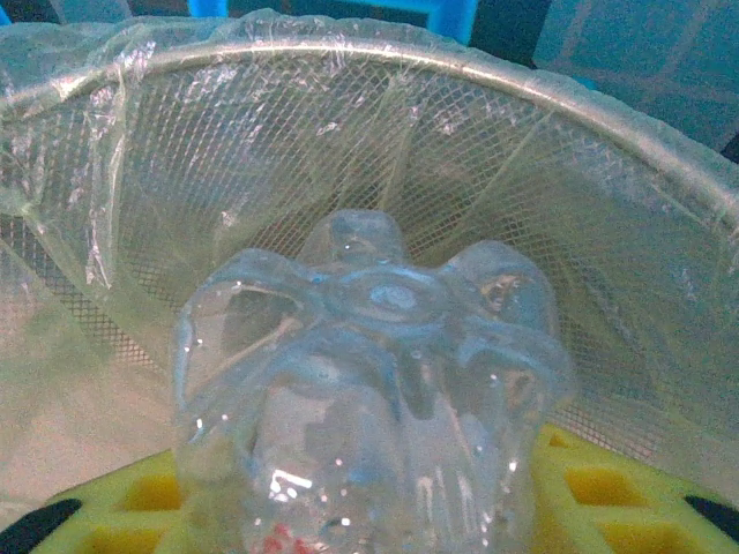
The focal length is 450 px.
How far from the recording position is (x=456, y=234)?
194 millimetres

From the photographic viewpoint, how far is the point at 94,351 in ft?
0.566

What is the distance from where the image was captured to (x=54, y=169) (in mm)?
138

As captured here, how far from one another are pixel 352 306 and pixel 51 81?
0.383 ft

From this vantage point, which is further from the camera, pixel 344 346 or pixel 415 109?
pixel 415 109

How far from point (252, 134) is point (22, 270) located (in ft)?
0.285

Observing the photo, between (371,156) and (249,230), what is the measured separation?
65mm

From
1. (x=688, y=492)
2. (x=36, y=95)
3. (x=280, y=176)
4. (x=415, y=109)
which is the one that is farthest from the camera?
(x=280, y=176)

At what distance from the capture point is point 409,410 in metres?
0.069

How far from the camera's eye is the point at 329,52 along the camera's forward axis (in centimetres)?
14.9

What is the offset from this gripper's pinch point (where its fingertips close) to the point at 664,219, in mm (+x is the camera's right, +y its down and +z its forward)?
(82, -52, 34)

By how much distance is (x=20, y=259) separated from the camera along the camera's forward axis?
0.139 meters

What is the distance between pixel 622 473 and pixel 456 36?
0.166 m

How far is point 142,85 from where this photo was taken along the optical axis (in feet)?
0.463

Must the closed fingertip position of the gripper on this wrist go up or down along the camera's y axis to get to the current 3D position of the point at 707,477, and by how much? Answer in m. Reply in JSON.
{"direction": "down", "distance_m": 0.021}

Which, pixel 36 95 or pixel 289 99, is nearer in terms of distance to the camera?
pixel 36 95

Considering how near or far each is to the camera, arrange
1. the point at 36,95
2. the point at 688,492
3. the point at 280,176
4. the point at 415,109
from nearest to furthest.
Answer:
the point at 688,492 → the point at 36,95 → the point at 415,109 → the point at 280,176

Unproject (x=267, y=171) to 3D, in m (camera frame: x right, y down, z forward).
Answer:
(-0.041, -0.044, 0.180)

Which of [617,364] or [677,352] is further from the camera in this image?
[617,364]

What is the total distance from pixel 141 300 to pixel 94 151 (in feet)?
0.215

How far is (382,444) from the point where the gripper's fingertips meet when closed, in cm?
3.1

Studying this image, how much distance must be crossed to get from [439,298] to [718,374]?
90mm

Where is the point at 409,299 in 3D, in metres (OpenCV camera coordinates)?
(0.007, 0.004, 0.089)

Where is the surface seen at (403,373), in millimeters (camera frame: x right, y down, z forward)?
(5, 15, 73)

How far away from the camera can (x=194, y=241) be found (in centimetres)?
18.9

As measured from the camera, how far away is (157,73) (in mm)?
141

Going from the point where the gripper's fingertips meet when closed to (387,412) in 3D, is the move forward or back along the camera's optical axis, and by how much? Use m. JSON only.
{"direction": "back", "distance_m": 0.025}
